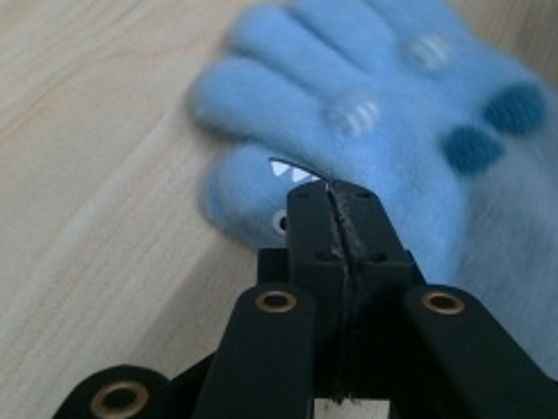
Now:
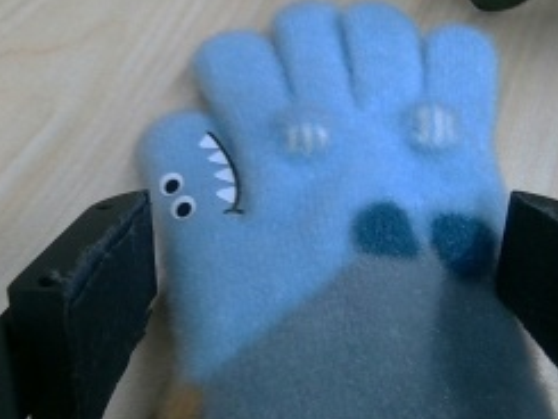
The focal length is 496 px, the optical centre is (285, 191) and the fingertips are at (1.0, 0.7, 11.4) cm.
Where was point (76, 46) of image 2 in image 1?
[182, 52]
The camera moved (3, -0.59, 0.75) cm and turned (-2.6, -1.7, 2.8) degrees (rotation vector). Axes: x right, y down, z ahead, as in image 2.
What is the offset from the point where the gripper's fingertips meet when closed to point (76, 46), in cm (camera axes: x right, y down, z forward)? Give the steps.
In image 1: (182, 52)
Lens distortion: small
With the camera's turn undone = (182, 52) rotated by (2.6, 1.7, -2.8) degrees = (189, 33)
Parallax in x = 189 − 76 = 113 px
Pixels from centre = 189 − 285 = -96 px
Depth = (focal length × move right − pixels from centre × move ahead) / parallax = (496 × 3 − (-96) × 0.75) / 113 = (1488 − (-72)) / 113 = 1560 / 113 = 13.8 cm
Right of the camera = (x − centre x) × depth / focal length = (76 − 285) × 13.8 / 496 = -5.8 cm
Down from the camera = (y − centre y) × depth / focal length = (46 − 191) × 13.8 / 496 = -4.0 cm
Offset = (right, down, depth) − fingertips = (-5.8, -4.0, 13.8) − (1.0, 0.7, 11.4) = (-6.8, -4.7, 2.4) cm
If I closed now, would that point be between the fingertips? no
